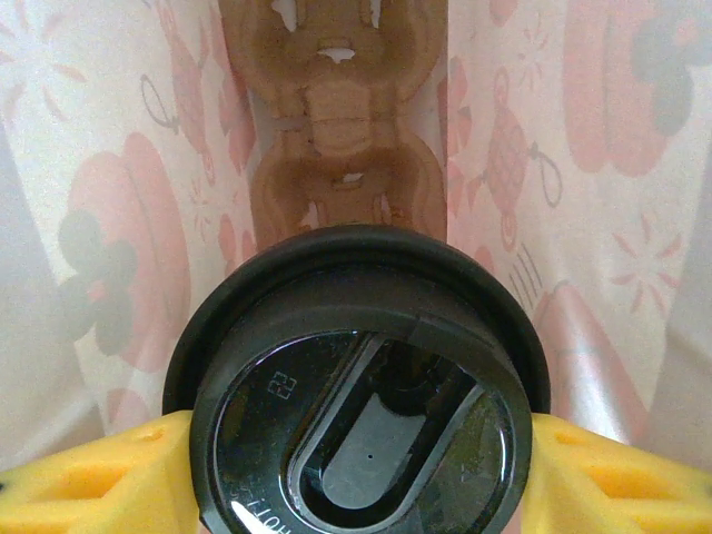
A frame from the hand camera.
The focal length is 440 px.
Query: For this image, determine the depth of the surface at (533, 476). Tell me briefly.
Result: About 7.9 centimeters.
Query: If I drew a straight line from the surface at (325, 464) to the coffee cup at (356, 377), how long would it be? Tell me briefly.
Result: About 1.9 centimeters, straight-line.
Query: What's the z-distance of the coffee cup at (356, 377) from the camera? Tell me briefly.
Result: It's 8.0 centimeters away.
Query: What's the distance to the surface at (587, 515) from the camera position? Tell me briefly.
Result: Looks like 6.1 centimeters.
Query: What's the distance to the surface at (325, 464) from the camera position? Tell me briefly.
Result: The camera is 8.4 centimeters from the surface at (325, 464).
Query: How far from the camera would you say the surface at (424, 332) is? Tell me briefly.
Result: Somewhere near 7.5 centimeters.
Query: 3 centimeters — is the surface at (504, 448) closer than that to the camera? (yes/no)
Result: No
